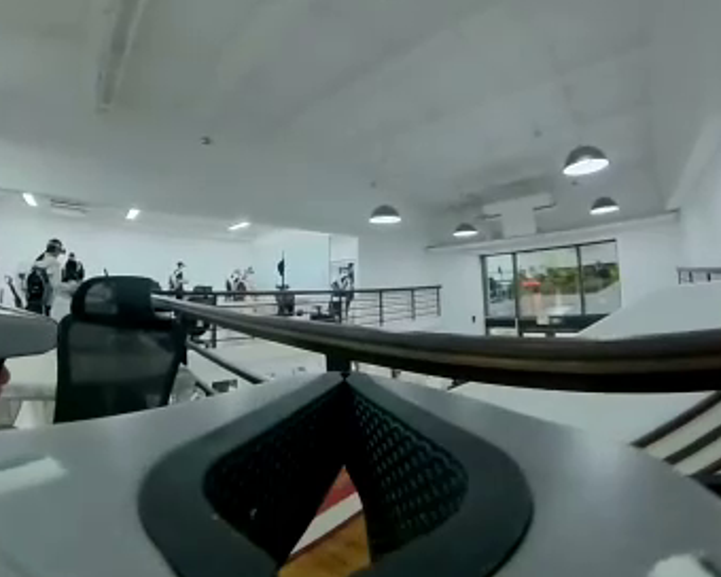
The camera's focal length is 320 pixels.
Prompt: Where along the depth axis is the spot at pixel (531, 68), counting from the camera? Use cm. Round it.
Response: 279 centimetres

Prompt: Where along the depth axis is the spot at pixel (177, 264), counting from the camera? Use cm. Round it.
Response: 474 centimetres

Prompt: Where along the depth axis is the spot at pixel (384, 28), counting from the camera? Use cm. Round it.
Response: 238 centimetres

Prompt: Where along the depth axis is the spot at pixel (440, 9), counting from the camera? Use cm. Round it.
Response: 213 centimetres

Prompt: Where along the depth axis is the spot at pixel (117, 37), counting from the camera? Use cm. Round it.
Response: 193 centimetres

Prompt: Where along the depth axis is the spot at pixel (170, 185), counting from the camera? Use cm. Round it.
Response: 375 centimetres

